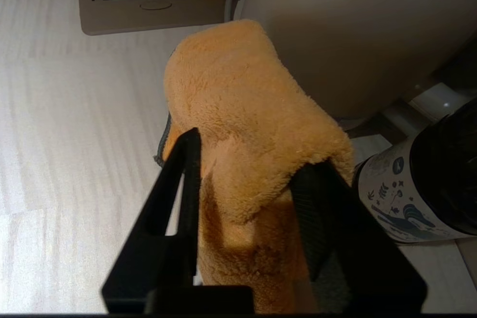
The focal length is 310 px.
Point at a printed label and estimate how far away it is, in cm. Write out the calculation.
Location: (391, 198)
Edges: (378, 154), (430, 240)
Size in pixels = sqrt((430 - 378)^2 + (240 - 154)^2) = 100 px
Physical size ≈ 5.7 cm
Depth = focal length * physical size / size in pixels = 310 * 5.7 / 100 = 17.7 cm
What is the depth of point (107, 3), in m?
0.294
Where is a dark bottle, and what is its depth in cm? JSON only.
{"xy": [441, 187], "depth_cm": 14.7}
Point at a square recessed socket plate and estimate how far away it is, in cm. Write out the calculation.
Location: (119, 14)
Edges: (79, 6), (223, 6)
Size in pixels = 223 - 79 = 144 px
Physical size ≈ 13.6 cm
Depth = focal length * physical size / size in pixels = 310 * 13.6 / 144 = 29.3 cm
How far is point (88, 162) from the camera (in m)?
0.239
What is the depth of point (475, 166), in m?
0.132
